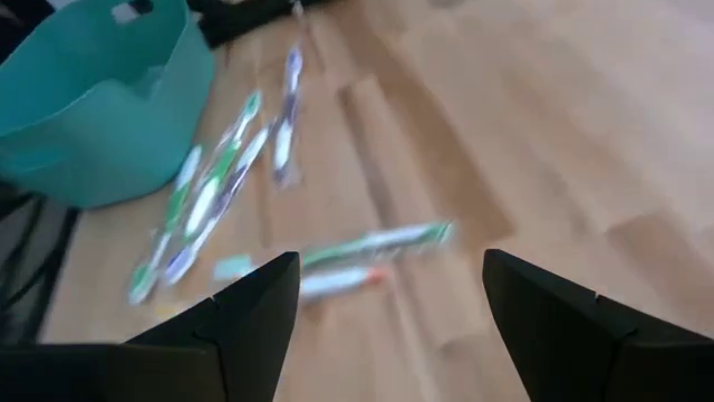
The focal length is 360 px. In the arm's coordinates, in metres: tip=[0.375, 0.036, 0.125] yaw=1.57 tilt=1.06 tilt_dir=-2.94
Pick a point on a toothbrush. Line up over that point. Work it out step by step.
Toothbrush: pixel (182, 261)
Spot straight below the gripper: (461, 367)
Gap right in the image ≈ -0.222 m
Gap up in the image ≈ 0.100 m
Image right, in the arm's axes = (cos(yaw), sin(yaw)) = (cos(1.57), sin(1.57)) = (0.001, 1.000)
Image up, in the arm's axes = (-sin(yaw), cos(yaw)) = (-1.000, 0.001)
Move = gap right × image right + gap up × image up = -0.222 × (0.001, 1.000) + 0.100 × (-1.000, 0.001) = (-0.100, -0.222) m
Target = tip + move = (0.375, 0.036) + (-0.100, -0.222) = (0.275, -0.186) m
Length of the move = √((-0.100)² + (-0.222)²) = 0.243 m
Lined up already (within 0.02 m)? 0.243 ≥ 0.02, so no
